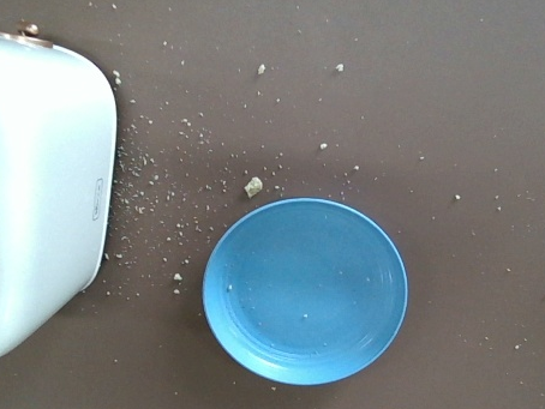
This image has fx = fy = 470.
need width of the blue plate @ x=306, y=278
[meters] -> 0.195
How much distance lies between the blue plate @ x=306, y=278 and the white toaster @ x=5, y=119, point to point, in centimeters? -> 28.9
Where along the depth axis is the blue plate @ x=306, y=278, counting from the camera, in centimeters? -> 46.2
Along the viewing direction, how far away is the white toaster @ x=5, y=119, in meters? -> 0.271
